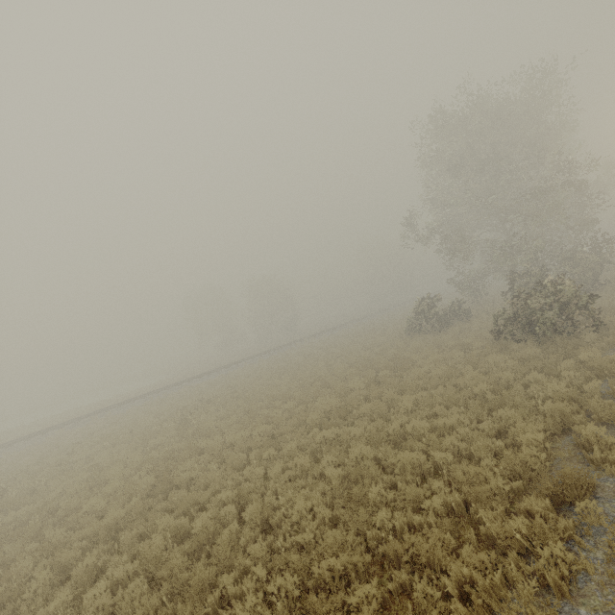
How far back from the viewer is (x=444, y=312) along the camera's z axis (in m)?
23.6

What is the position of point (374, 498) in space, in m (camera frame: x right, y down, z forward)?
(1.44, 4.12, 6.64)

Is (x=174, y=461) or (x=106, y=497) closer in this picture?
(x=106, y=497)

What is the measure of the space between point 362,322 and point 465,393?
112ft

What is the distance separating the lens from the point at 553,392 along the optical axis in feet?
29.7

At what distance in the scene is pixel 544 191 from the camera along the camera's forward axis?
20.8 metres

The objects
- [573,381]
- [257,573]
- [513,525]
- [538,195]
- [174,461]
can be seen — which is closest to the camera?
[513,525]

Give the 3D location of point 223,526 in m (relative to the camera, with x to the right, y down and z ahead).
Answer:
(-2.14, 5.57, 7.84)

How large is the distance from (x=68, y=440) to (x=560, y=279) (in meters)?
30.8

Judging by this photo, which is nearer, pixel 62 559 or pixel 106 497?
pixel 62 559

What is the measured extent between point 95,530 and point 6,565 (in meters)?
2.61

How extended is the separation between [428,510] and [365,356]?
48.5 feet

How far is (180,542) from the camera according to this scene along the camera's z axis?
25.4ft

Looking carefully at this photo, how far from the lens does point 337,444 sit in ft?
33.1

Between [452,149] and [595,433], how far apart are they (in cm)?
2593

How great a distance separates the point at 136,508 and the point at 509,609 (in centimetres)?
929

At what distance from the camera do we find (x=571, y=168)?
19.6 m

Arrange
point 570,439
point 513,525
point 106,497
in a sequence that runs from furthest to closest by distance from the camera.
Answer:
1. point 106,497
2. point 570,439
3. point 513,525

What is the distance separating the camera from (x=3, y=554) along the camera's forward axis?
872 cm

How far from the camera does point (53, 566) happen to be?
7.54m

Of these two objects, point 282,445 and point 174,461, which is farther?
point 174,461

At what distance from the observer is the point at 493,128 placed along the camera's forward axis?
22859 millimetres
